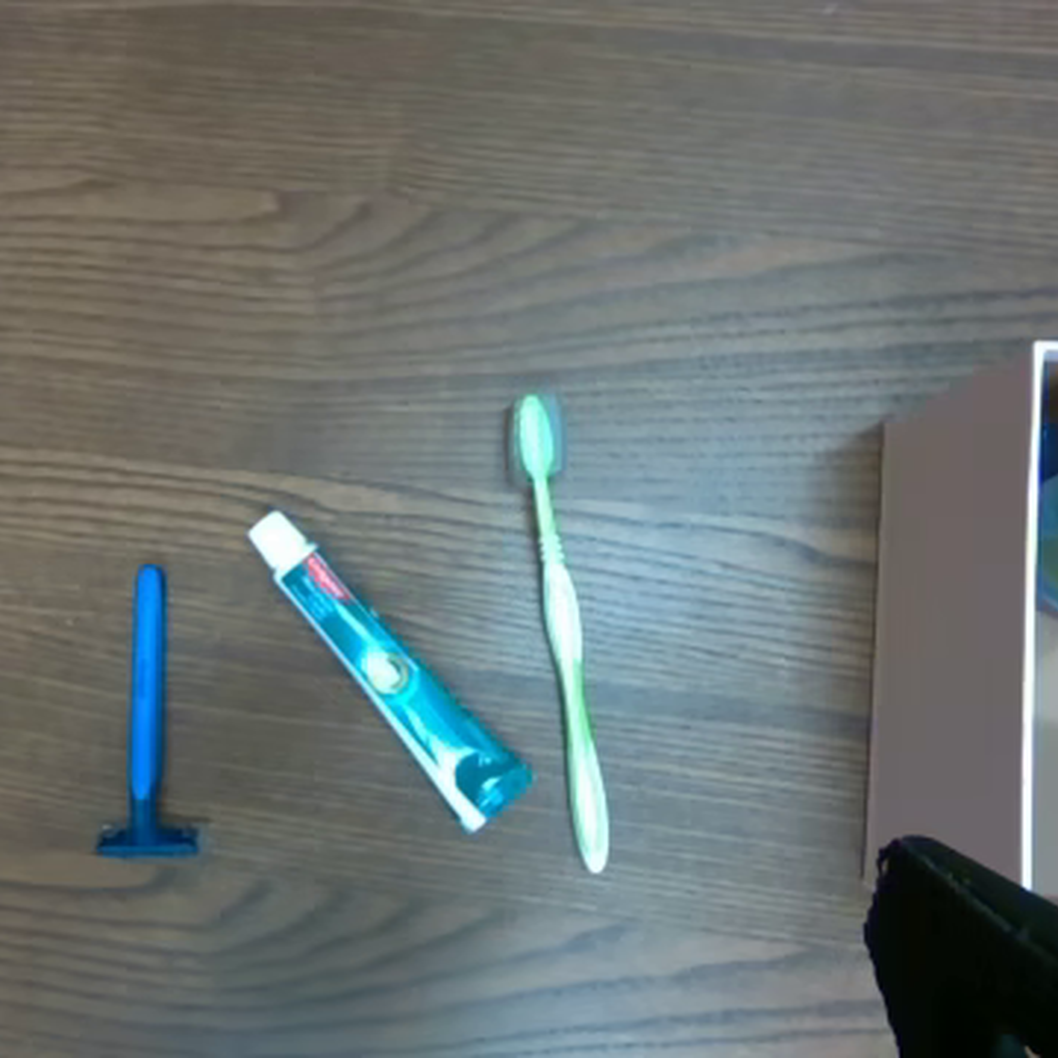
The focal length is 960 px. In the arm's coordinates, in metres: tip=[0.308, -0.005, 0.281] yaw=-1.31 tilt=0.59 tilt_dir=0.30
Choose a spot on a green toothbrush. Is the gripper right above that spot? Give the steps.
Green toothbrush: at (536, 445)
Going straight down, the gripper lands at: (427, 716)
Offset right in the image: about 0.041 m
Offset up in the image: about 0.105 m
Image right, in the arm's axes = (cos(yaw), sin(yaw)) = (cos(-1.31), sin(-1.31)) = (0.258, -0.966)
Image up, in the arm's axes = (-sin(yaw), cos(yaw)) = (0.966, 0.258)
Move = offset right * image right + offset up * image up = 0.041 * (0.258, -0.966) + 0.105 * (0.966, 0.258) = (0.112, -0.013) m
New position = tip + move = (0.308, -0.005) + (0.112, -0.013) = (0.420, -0.018) m
Length of the move = sqrt(0.112^2 + (-0.013)^2) = 0.113 m
Lined up (within 0.02 m)? 0.113 >= 0.02, so no
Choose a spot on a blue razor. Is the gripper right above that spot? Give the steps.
Blue razor: at (145, 839)
Going straight down, the gripper lands at: (427, 716)
Offset right in the image: about -0.109 m
Offset up in the image: about -0.048 m
Image right, in the arm's axes = (cos(yaw), sin(yaw)) = (cos(-1.31), sin(-1.31)) = (0.258, -0.966)
Image up, in the arm's axes = (-sin(yaw), cos(yaw)) = (0.966, 0.258)
Move = offset right * image right + offset up * image up = -0.109 * (0.258, -0.966) + (-0.048) * (0.966, 0.258) = (-0.074, 0.093) m
New position = tip + move = (0.308, -0.005) + (-0.074, 0.093) = (0.234, 0.088) m
Length of the move = sqrt((-0.074)^2 + 0.093^2) = 0.119 m
Lined up (within 0.02 m)? 0.119 >= 0.02, so no
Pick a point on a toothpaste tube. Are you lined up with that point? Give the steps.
Toothpaste tube: at (477, 774)
Going straight down, the gripper lands at: (427, 716)
Offset right in the image: about 0.019 m
Offset up in the image: about -0.022 m
Image right, in the arm's axes = (cos(yaw), sin(yaw)) = (cos(-1.31), sin(-1.31)) = (0.258, -0.966)
Image up, in the arm's axes = (-sin(yaw), cos(yaw)) = (0.966, 0.258)
Move = offset right * image right + offset up * image up = 0.019 * (0.258, -0.966) + (-0.022) * (0.966, 0.258) = (-0.016, -0.024) m
New position = tip + move = (0.308, -0.005) + (-0.016, -0.024) = (0.292, -0.029) m
Length of the move = sqrt((-0.016)^2 + (-0.024)^2) = 0.029 m
Lined up (within 0.02 m)? 0.029 >= 0.02, so no
